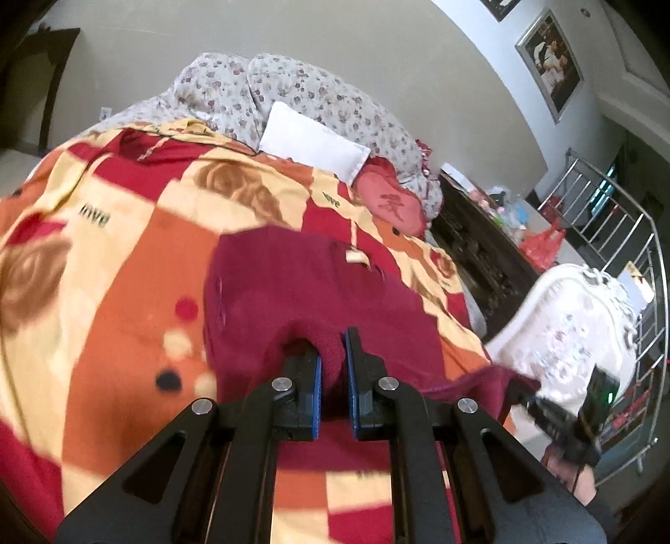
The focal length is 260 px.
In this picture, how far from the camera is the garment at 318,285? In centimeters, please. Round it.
36 centimeters or so.
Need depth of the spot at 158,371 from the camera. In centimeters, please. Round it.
Approximately 18 centimeters.
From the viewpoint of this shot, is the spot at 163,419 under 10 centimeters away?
No
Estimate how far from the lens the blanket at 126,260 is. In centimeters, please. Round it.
It's roughly 22 centimeters from the lens.
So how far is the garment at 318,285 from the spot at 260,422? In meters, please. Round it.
Estimated: 0.30 meters.
